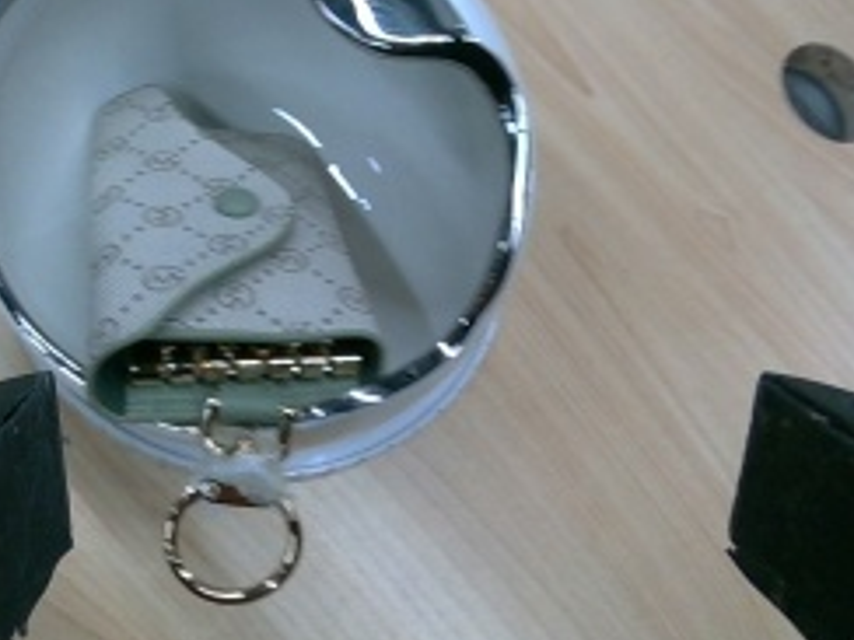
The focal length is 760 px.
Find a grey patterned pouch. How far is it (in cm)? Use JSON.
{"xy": [236, 323], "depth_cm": 15.6}
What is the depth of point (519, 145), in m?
0.160
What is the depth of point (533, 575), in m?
0.249
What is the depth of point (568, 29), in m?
0.310
